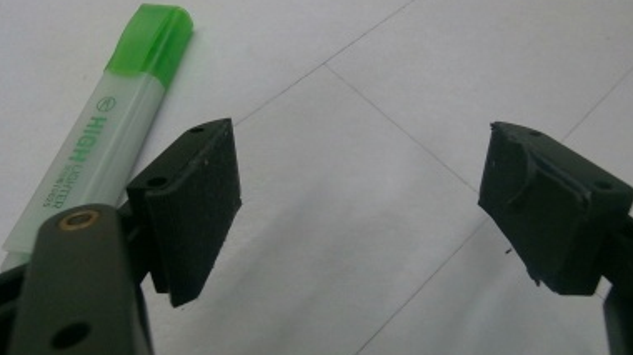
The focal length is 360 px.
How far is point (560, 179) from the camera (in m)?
0.067
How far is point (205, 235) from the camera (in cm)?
8.7
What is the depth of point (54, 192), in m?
0.120
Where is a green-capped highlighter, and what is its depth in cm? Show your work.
Position in the image: (87, 174)
Opposite edges: (74, 128), (134, 162)
Size in pixels = √((134 - 74)² + (162 - 128)²) = 69 px
Physical size ≈ 2.4 cm
Distance = focal length × physical size / size in pixels = 360 × 2.4 / 69 = 12.5 cm
